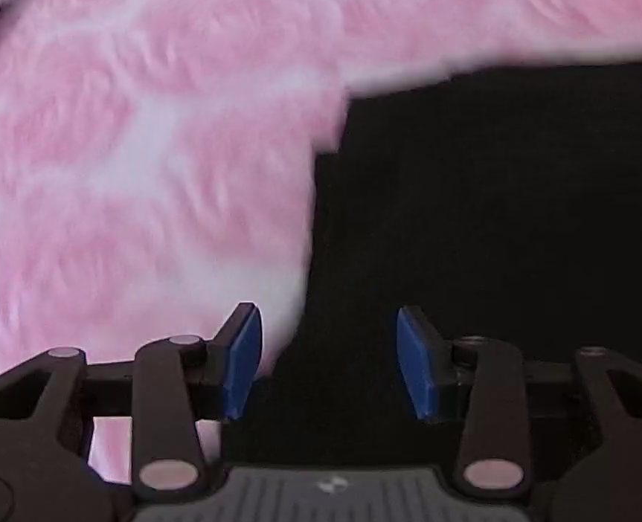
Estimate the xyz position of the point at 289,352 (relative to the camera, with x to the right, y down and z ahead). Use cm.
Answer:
(-1.2, 3.4, 20.5)

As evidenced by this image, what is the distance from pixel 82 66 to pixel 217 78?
0.331 feet

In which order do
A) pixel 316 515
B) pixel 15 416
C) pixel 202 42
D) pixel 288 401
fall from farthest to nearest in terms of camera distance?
pixel 202 42, pixel 288 401, pixel 15 416, pixel 316 515

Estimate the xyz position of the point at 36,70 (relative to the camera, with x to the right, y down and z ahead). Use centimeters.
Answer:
(-19.0, -12.0, 31.1)

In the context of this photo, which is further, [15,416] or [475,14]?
[475,14]

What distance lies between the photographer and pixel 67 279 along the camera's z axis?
0.25 meters

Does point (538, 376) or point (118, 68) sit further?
point (118, 68)

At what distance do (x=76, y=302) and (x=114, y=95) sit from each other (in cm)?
12.0

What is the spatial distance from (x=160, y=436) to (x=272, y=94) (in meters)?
0.21

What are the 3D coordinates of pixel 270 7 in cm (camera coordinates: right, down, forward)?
(-2.9, -14.1, 28.2)

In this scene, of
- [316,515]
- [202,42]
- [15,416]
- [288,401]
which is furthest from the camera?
[202,42]

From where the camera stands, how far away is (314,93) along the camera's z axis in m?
0.25

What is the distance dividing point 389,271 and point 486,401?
0.12 m

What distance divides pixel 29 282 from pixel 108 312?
0.06m

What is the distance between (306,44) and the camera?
26.5 cm

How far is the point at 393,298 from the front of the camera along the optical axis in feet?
0.66

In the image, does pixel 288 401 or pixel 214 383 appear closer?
pixel 214 383

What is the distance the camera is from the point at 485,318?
0.623 ft

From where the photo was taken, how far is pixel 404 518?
56mm

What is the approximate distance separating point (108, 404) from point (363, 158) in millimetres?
159

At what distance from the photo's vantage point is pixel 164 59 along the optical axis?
11.27 inches

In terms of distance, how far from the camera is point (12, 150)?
0.29 m

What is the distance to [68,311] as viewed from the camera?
0.24 metres
